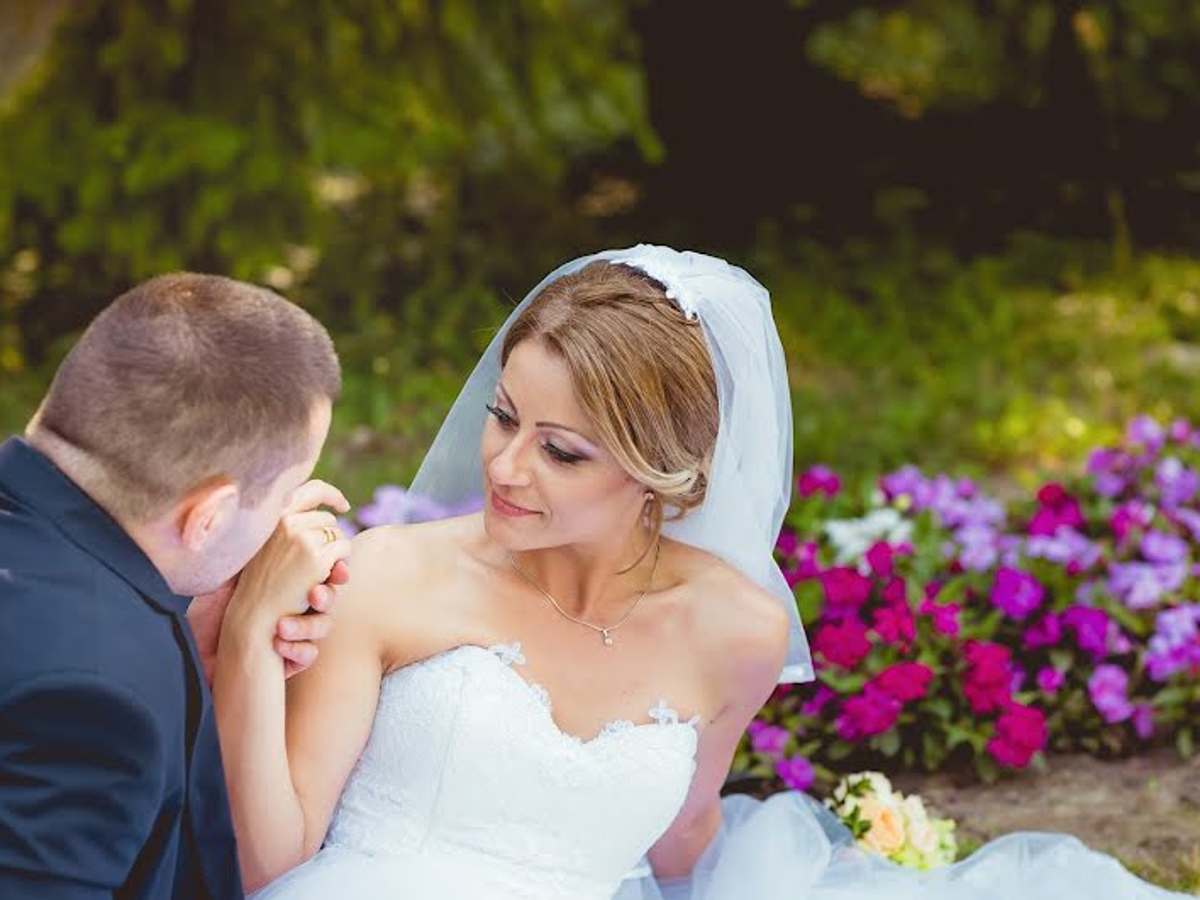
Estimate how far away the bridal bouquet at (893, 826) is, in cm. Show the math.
Endpoints: (834, 788), (953, 861)
Physical size ≈ 31.6 cm
Size in pixels = √((953 − 834)² + (861 − 788)²) = 140 px
Focal length ≈ 1660 px
Depth = focal length × physical size / size in pixels = 1660 × 31.6 / 140 = 374.7 cm
